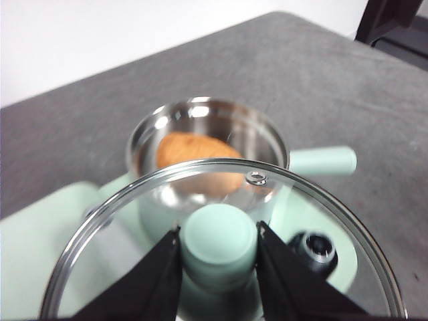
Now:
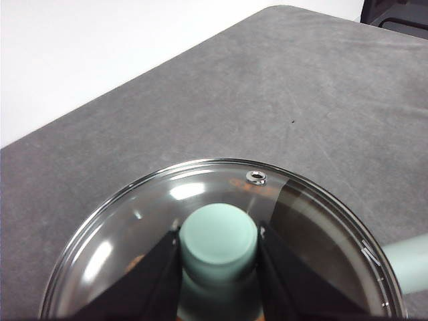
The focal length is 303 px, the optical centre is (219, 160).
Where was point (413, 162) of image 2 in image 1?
[350, 137]
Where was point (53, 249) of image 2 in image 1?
[96, 155]
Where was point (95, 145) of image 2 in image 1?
[126, 95]
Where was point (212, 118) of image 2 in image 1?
[215, 89]
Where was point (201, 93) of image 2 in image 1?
[208, 70]
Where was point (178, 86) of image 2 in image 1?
[192, 63]
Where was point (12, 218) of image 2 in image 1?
[66, 133]
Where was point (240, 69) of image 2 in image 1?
[241, 57]
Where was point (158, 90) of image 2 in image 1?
[175, 64]
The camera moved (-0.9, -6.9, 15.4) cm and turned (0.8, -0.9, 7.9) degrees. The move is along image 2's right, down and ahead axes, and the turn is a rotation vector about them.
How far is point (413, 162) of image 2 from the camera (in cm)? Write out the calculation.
Same point in image 1: (350, 137)
Lens distortion: small
With the camera's turn undone = (350, 137) rotated by (-0.8, 0.9, -7.9) degrees = (351, 123)
Disparity in x = 351 - 413 = -62 px
Pixels from centre = 351 - 219 = 132 px
Depth = (focal length * move right - pixels from centre * move ahead) / disparity = (303 * (-0.9) - 132 * 15.4) / (-62) = (-272.7 - 2032.8) / (-62) = -2305.5 / (-62) = 37.2 cm
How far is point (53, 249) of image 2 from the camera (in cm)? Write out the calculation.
Same point in image 1: (96, 155)
Lens distortion: small
With the camera's turn undone = (96, 155) rotated by (-0.8, 0.9, -7.9) degrees = (102, 176)
Disparity in y = 176 - 249 = -73 px
Pixels from centre = 176 - 160 = 16 px
Depth = (focal length * move down - pixels from centre * move ahead) / disparity = (303 * (-6.9) - 16 * 15.4) / (-73) = (-2090.7 - 246.4) / (-73) = -2337.1 / (-73) = 32.0 cm
